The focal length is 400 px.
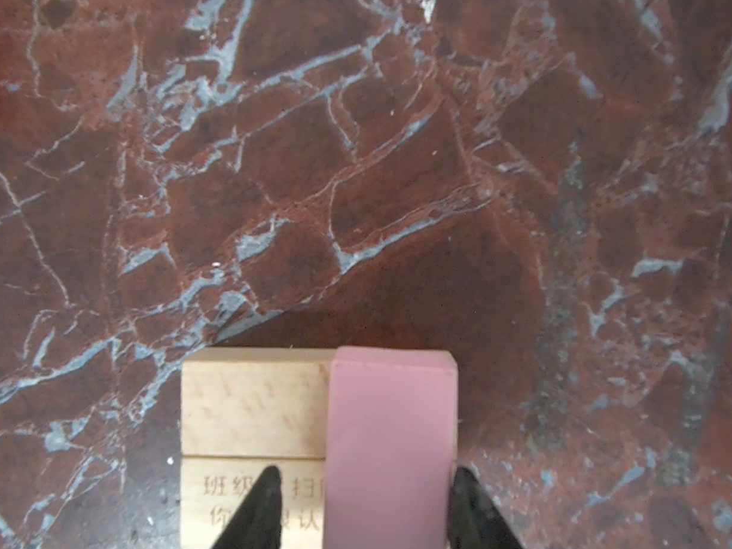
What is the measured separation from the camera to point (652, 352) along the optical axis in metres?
0.124

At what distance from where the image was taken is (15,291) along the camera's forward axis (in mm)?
126

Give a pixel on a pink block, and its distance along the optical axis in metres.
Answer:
(389, 470), 0.094 metres

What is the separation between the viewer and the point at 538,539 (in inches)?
5.02

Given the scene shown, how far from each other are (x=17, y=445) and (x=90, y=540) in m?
0.036

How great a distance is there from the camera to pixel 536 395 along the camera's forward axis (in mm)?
125

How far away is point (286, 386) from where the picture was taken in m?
0.111

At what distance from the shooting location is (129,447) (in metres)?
0.128

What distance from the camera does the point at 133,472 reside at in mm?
128

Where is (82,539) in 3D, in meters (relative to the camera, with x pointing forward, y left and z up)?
(0.130, 0.089, -0.078)

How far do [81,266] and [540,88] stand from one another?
5.87 inches

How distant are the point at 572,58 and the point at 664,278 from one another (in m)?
0.068

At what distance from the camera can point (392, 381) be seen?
93 millimetres

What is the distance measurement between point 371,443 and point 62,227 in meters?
0.112

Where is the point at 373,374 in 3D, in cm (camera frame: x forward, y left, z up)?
(9.3, -0.2, -2.1)
